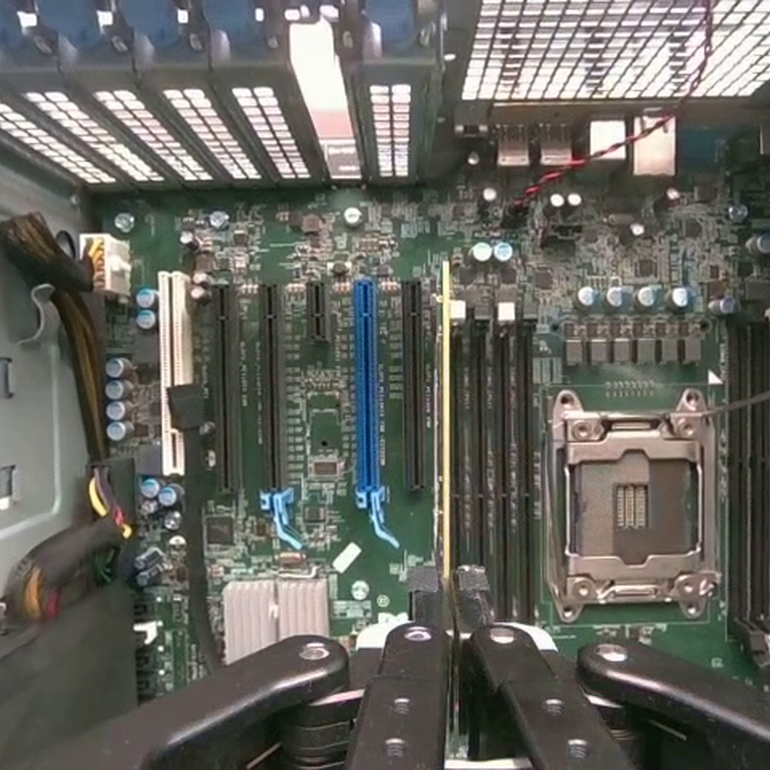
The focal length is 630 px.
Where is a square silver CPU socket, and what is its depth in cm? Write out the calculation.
Location: (631, 504)
Opposite edges: (628, 413), (633, 602)
Apparent size = √((633 - 628)² + (602 - 413)²) = 189 px
True size ≈ 8.3 cm
Distance from the camera = focal length × true size / apparent size = 630 × 8.3 / 189 = 27.7 cm
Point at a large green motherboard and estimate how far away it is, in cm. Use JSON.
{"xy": [315, 320], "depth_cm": 27.0}
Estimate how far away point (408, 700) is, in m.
0.087
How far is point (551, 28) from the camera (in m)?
0.189
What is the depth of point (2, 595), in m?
0.214
